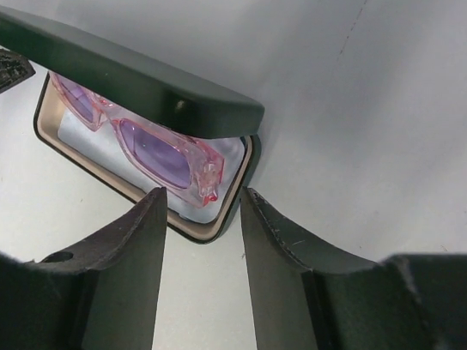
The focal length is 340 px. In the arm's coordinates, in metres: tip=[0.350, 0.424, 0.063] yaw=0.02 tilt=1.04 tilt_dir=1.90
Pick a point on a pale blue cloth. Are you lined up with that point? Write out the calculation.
Pale blue cloth: at (228, 153)
Where the gripper would land if lowered vertically: (230, 193)
Error right in the image ≈ 0.000 m
Error up in the image ≈ 0.021 m
Image right, in the arm's axes = (cos(yaw), sin(yaw)) = (cos(0.02), sin(0.02)) = (1.000, 0.020)
Image up, in the arm's axes = (-sin(yaw), cos(yaw)) = (-0.020, 1.000)
Move = error right × image right + error up × image up = 0.000 × (1.000, 0.020) + 0.021 × (-0.020, 1.000) = (0.000, 0.021) m
Target = tip + move = (0.350, 0.424) + (0.000, 0.021) = (0.350, 0.445) m
Distance to move = √(0.000² + 0.021²) = 0.021 m
Lined up (within 0.02 m)? 0.021 ≥ 0.02, so no
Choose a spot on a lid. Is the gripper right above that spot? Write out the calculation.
Lid: at (99, 69)
Where the gripper would land if lowered vertically: (230, 193)
Error right in the image ≈ -0.017 m
Error up in the image ≈ 0.046 m
Image right, in the arm's axes = (cos(yaw), sin(yaw)) = (cos(0.02), sin(0.02)) = (1.000, 0.020)
Image up, in the arm's axes = (-sin(yaw), cos(yaw)) = (-0.020, 1.000)
Move = error right × image right + error up × image up = -0.017 × (1.000, 0.020) + 0.046 × (-0.020, 1.000) = (-0.018, 0.046) m
Target = tip + move = (0.350, 0.424) + (-0.018, 0.046) = (0.332, 0.470) m
Distance to move = √((-0.018)² + 0.046²) = 0.049 m
Lined up (within 0.02 m)? 0.049 ≥ 0.02, so no
